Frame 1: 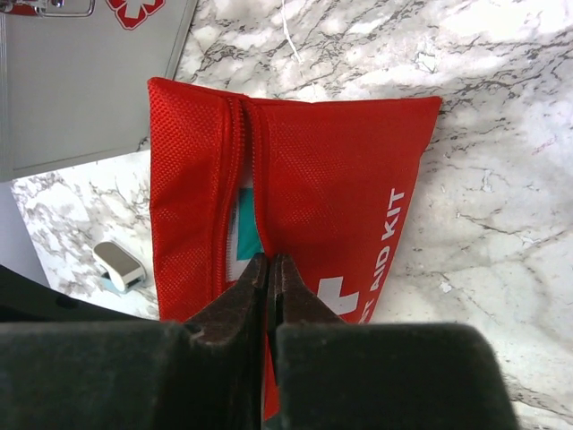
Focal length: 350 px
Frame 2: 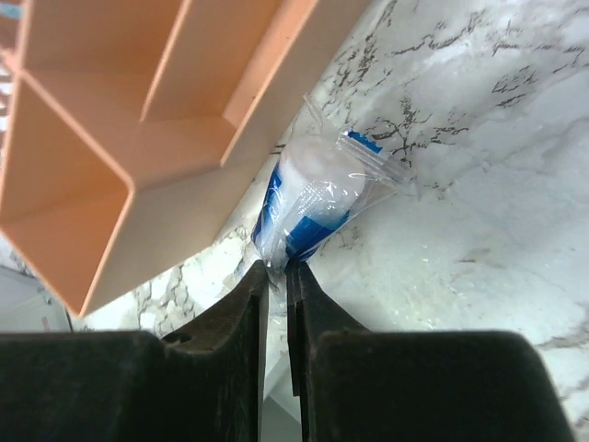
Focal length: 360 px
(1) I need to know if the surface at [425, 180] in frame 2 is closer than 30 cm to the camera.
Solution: Yes.
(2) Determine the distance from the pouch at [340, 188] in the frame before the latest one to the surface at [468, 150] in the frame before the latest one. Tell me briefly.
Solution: 7.8 cm or so.
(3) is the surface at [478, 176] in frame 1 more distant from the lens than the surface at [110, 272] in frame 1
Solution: No.
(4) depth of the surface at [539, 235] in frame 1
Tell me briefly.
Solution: Approximately 16.9 cm.
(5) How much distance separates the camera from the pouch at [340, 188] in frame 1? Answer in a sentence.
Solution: The pouch at [340, 188] in frame 1 sits about 14.3 cm away.
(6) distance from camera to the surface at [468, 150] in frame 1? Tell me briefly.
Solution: 17.3 cm.
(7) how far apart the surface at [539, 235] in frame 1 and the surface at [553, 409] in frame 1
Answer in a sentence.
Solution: My estimate is 10.5 cm.
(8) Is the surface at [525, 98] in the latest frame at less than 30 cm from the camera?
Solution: Yes.
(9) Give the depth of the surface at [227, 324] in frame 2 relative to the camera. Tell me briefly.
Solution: 8.2 cm from the camera.
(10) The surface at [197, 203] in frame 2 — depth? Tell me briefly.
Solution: 16.3 cm, roughly.
